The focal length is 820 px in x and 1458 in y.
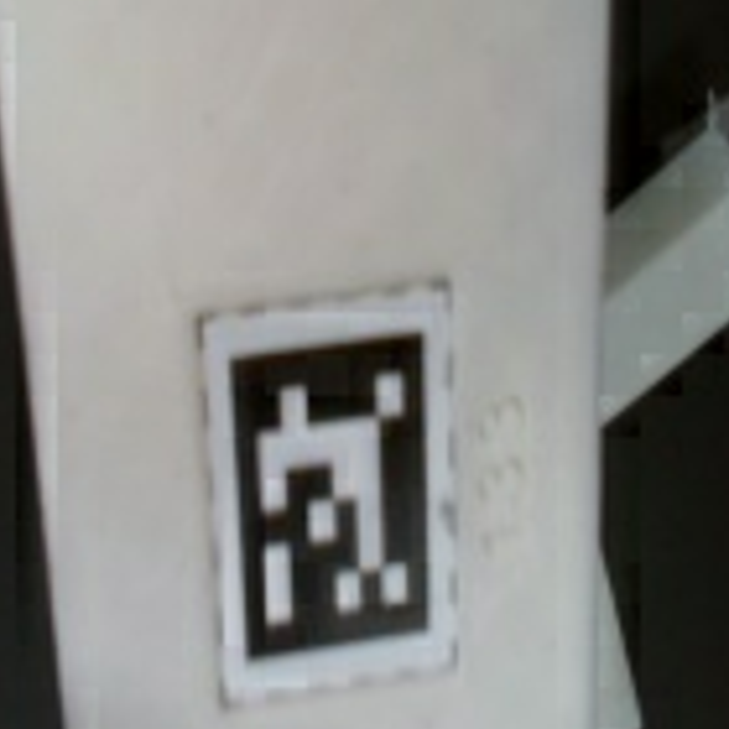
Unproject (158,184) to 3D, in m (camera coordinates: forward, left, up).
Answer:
(0.077, 0.019, 0.010)

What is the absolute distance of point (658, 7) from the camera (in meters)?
0.247

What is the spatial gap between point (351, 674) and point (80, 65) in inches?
1.78

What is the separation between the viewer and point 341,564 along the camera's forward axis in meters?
0.087

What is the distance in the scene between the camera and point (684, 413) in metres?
0.275

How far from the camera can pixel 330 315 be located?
0.081 metres

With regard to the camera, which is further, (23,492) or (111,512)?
(23,492)

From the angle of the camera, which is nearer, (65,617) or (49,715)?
(65,617)

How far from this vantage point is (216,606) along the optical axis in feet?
0.286

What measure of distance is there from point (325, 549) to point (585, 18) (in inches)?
1.56

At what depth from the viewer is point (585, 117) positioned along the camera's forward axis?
79mm

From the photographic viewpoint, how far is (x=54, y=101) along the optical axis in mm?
75

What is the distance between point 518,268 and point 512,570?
1.9 centimetres

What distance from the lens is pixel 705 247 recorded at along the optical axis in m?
0.231

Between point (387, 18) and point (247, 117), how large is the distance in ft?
0.046

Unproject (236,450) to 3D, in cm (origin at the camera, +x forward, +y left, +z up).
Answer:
(8.3, 1.3, -0.5)

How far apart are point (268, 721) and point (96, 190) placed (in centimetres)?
3.7

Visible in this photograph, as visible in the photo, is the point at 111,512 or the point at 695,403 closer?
the point at 111,512

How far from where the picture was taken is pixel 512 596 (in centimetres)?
9.0

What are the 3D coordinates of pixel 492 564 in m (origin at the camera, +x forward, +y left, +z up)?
(0.089, -0.014, -0.012)
